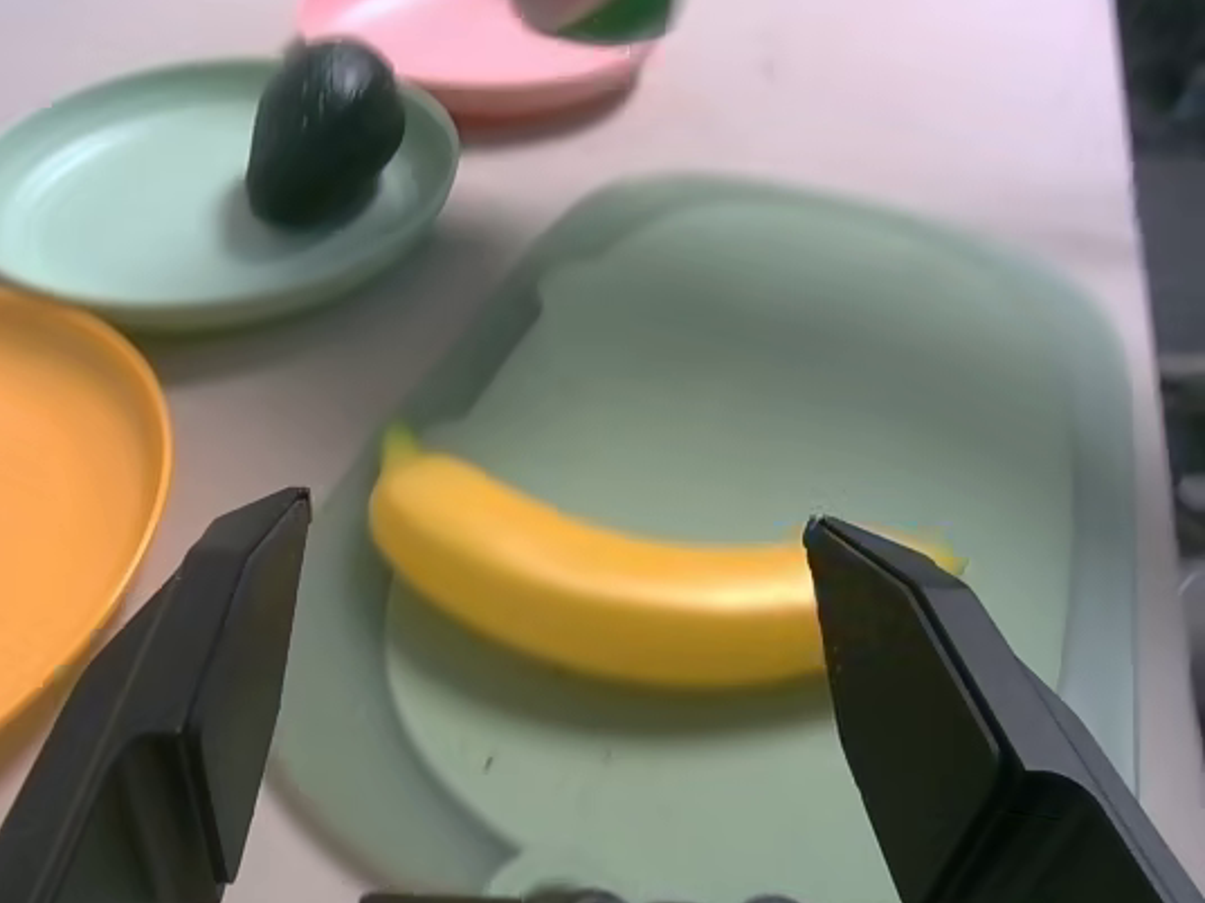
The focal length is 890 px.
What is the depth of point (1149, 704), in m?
0.209
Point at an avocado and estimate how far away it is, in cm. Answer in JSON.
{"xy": [329, 135], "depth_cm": 33.8}
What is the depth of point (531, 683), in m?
0.208
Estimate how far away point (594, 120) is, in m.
0.429
